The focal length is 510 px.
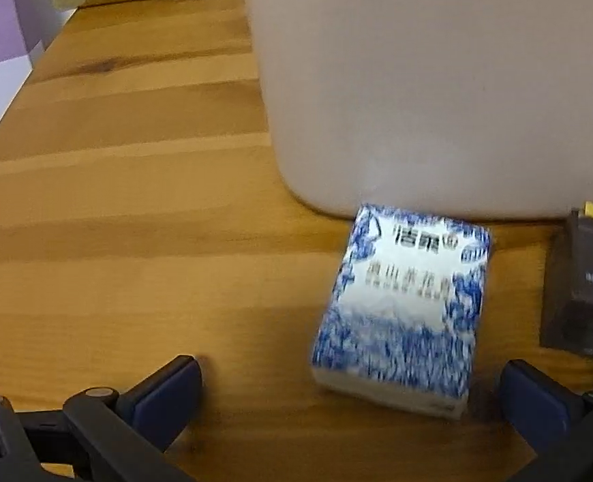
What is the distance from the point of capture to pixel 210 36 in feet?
1.032

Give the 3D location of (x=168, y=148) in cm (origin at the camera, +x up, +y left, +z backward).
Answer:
(4.5, 6.3, -24.2)

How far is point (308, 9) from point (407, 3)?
1.03 inches

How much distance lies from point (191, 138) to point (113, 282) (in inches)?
3.44

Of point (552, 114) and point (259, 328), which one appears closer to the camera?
point (552, 114)

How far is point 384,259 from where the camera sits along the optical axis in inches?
6.36

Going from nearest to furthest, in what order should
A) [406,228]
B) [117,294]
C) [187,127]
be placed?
[406,228]
[117,294]
[187,127]

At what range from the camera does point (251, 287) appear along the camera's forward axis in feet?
0.616

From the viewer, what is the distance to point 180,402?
0.135 metres

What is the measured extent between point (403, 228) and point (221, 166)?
9.8 cm

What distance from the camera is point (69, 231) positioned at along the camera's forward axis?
212mm

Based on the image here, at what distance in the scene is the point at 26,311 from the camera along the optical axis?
0.187m

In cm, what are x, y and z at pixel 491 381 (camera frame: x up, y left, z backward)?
(-4.7, -6.4, -15.6)

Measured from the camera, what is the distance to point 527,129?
0.146 meters

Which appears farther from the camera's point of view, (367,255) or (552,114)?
(367,255)

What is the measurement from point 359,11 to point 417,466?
13.0cm

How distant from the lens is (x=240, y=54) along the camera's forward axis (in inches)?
11.63

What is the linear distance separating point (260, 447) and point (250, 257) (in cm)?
7.5

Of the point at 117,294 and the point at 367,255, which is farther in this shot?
the point at 117,294

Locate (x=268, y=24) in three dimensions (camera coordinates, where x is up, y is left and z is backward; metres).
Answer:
(0.062, 0.009, -0.137)

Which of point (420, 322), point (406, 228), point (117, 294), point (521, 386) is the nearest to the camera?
point (521, 386)

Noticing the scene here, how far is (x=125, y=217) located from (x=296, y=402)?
0.112 meters

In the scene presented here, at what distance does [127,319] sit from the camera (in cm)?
18.2
